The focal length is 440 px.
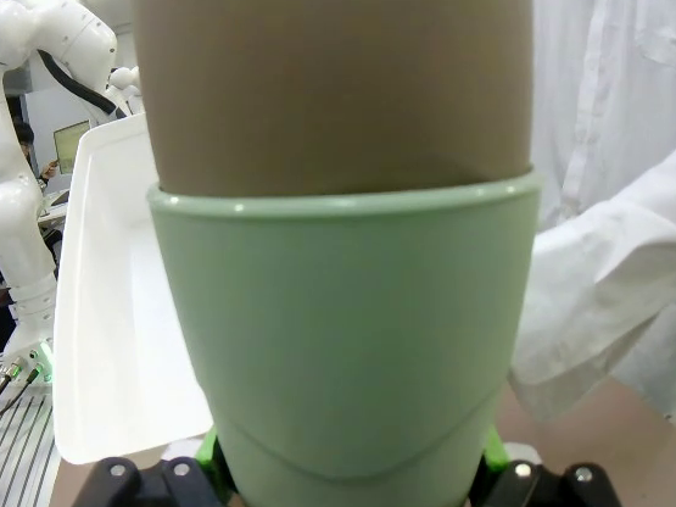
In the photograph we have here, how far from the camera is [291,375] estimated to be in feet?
0.213

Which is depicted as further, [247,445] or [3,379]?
[3,379]

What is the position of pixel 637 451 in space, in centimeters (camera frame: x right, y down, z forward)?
(27.8, 18.0, 30.8)

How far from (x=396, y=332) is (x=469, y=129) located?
1.16 inches

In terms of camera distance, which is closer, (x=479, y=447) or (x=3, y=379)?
(x=479, y=447)

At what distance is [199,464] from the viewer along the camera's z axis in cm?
9.1

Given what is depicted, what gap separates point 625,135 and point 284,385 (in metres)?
0.589

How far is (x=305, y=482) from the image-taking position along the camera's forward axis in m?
0.077

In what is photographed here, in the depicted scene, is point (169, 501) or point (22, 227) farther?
point (22, 227)

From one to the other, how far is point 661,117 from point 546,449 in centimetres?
40.6

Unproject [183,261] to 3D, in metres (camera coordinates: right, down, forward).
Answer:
(-0.024, 0.001, 0.065)

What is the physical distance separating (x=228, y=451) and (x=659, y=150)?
56.6 centimetres

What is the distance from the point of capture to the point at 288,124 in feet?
0.173

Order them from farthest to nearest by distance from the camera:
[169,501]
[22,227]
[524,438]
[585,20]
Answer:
[22,227] > [585,20] > [524,438] > [169,501]

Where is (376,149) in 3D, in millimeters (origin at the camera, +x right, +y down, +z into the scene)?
(5, -13, 54)

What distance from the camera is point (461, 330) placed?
0.064m

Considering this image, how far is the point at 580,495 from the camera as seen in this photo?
7.3 centimetres

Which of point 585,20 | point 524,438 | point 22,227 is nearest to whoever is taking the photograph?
point 524,438

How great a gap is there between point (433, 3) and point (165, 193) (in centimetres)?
4.8

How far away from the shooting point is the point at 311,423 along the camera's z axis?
0.069 meters

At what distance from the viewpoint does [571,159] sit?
573 mm

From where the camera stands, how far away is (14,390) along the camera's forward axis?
2.161 feet

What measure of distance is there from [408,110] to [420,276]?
0.022 metres
